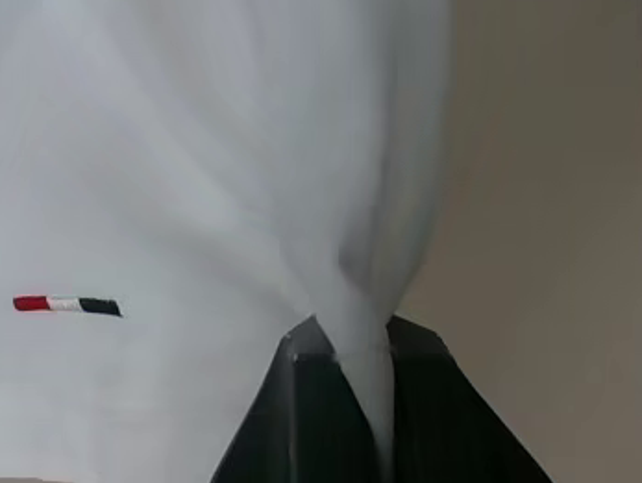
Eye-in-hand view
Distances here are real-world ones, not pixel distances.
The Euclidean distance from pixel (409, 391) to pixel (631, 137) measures 0.14 meters.
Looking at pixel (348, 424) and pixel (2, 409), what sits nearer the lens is pixel (348, 424).
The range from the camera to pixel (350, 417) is 0.07 meters.
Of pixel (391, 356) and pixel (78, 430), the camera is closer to pixel (391, 356).
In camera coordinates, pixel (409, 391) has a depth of 0.07 meters.
